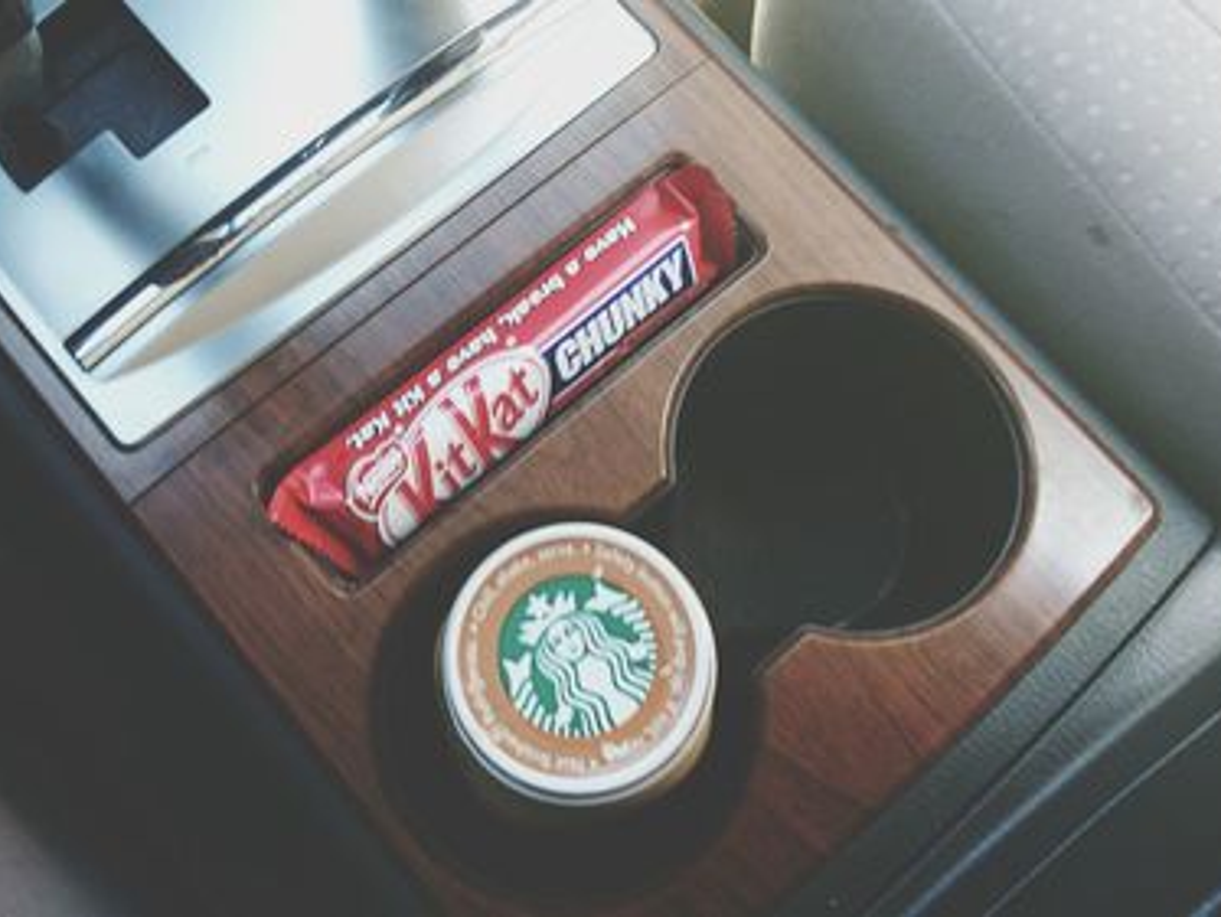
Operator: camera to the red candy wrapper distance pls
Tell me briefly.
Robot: Roughly 443 millimeters from the viewpoint.
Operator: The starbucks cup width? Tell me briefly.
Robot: Probably around 54 millimeters.
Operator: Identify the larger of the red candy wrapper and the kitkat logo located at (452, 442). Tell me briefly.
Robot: The red candy wrapper is larger.
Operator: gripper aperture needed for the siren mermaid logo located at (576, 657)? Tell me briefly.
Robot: Something like 29 millimeters.
